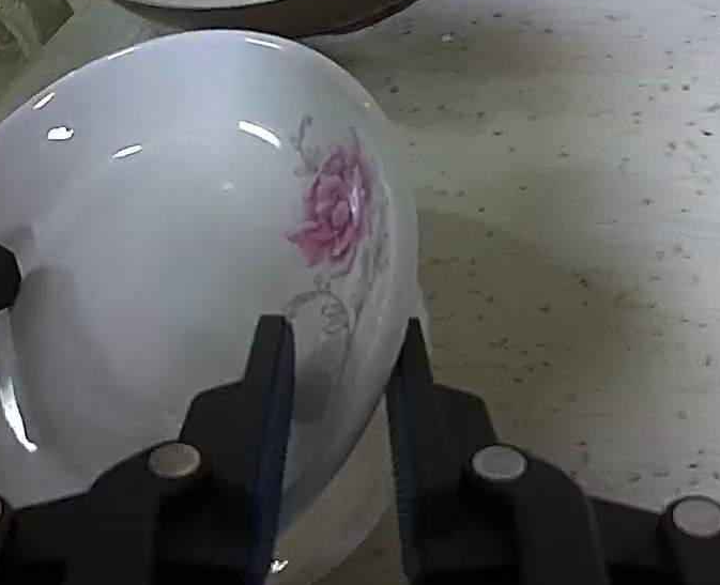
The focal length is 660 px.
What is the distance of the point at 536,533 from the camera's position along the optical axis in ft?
0.220

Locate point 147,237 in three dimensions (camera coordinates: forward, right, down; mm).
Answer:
(153, -51, -12)

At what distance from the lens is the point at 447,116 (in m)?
0.217

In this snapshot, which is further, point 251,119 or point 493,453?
point 251,119

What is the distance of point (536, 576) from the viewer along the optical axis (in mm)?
61

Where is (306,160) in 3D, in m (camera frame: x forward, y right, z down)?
(0.137, -0.011, -0.028)

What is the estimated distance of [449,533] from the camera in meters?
0.072

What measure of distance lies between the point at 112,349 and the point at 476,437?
9.5 centimetres

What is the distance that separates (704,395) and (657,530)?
0.107 metres

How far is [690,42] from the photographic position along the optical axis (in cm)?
20.1

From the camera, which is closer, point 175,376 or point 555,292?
point 175,376

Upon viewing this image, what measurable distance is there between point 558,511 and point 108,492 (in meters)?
0.051

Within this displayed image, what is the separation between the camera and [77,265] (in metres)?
0.156

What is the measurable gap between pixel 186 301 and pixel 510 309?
9.1 cm

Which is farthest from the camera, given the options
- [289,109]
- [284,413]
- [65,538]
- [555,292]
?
[555,292]

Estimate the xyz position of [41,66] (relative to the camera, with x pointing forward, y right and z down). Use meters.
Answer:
(0.292, -0.163, -0.110)

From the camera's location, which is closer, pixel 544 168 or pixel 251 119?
pixel 251 119

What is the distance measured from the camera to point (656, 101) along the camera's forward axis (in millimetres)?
197

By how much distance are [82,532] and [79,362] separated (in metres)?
0.091

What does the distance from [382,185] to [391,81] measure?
13.1 cm

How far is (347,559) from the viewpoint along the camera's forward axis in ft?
0.560

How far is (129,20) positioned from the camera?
0.286 metres

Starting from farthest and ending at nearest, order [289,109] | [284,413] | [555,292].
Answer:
[555,292] → [289,109] → [284,413]
